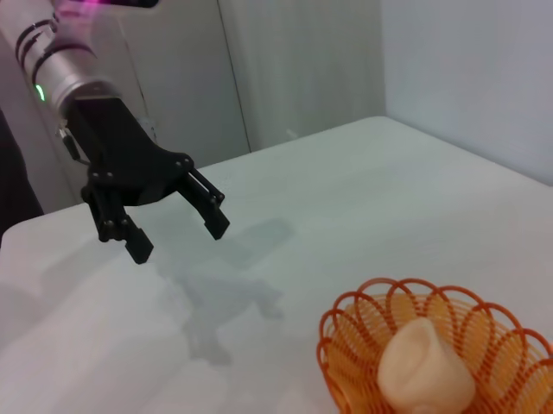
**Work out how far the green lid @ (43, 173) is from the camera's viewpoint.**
This image doesn't seem to have a green lid in it.

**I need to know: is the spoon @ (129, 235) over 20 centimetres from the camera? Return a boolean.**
I don't see a spoon.

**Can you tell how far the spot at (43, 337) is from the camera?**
The camera is 49.2 centimetres from the spot at (43, 337).

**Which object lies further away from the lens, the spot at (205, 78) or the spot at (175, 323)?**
I'd go with the spot at (205, 78).

